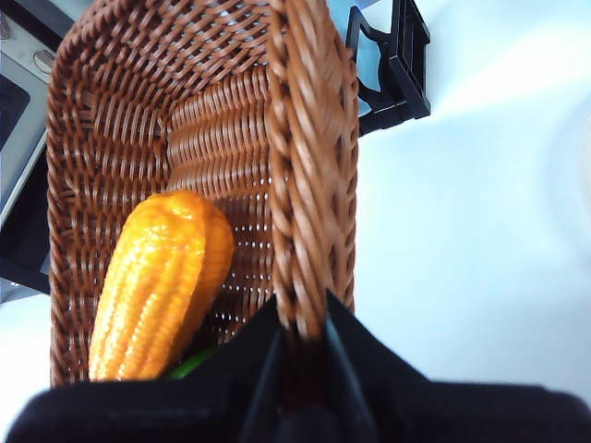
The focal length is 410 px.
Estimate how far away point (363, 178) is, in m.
0.431
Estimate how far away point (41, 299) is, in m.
0.753
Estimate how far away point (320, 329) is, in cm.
10.8
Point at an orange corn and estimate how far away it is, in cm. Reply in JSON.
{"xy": [157, 277], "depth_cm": 17.4}
